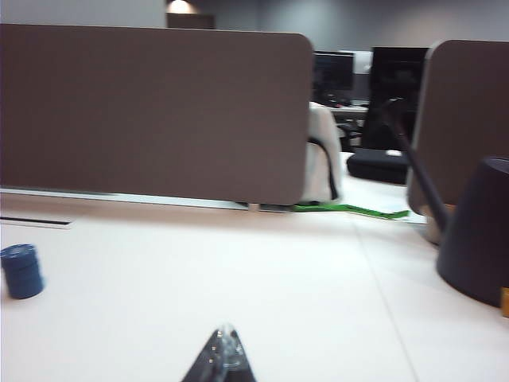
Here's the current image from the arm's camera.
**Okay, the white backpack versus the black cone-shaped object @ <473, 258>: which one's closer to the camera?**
The black cone-shaped object.

